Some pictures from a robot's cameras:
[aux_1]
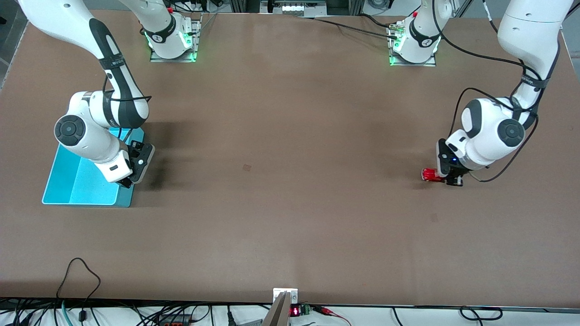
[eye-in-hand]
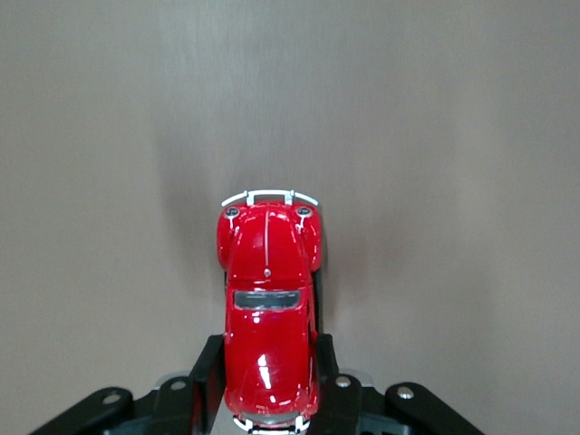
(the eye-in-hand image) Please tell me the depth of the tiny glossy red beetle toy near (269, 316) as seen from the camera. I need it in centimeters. 13.7
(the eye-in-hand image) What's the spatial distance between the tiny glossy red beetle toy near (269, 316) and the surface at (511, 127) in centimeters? 13.6
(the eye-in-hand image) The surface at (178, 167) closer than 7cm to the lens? no
